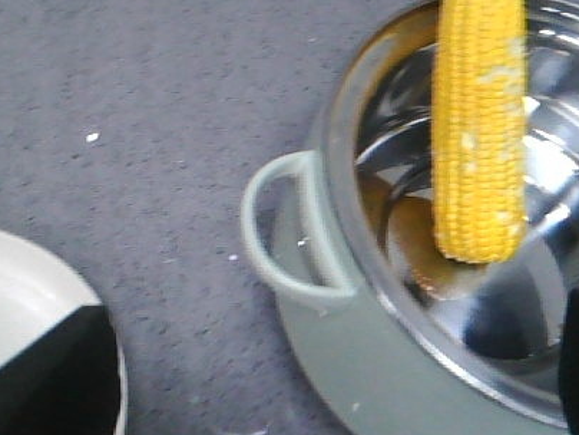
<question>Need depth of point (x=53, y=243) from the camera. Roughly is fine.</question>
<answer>0.41 m.</answer>
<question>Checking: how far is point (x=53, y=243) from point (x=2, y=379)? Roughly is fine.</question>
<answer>0.33 m.</answer>
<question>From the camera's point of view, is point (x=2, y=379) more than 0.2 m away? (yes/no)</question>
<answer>No.</answer>
